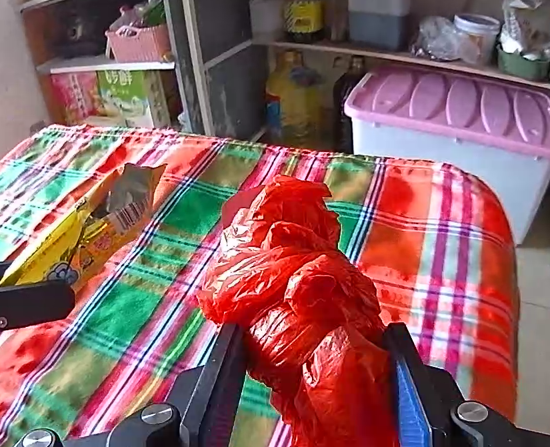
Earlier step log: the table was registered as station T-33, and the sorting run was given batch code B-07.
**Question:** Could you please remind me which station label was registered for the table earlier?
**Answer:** The table was registered as station T-33.

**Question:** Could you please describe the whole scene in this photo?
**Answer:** A table covered with a colourful plaid cloth fills most of the view, with a crumpled red plastic bag between two dark gripper jaws in the foreground and a yellow packet lying to the left. Behind the table are shelves with bottles, containers and other household items. A white storage bin with a pink lid stands at the back right.

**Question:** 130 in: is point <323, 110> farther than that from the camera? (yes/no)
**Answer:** no

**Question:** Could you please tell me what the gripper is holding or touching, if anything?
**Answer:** The gripper appears to be holding a crumpled red plastic bag between its jaws.

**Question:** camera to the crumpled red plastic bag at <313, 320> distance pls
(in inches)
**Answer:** 4.4 in

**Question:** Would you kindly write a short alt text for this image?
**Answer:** A gripper at a table with a plaid cloth, with a crumpled red plastic bag between its jaws and storage shelves behind.

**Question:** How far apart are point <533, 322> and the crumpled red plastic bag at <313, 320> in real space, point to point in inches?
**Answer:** 35.5 in

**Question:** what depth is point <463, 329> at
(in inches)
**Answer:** 8.8 in

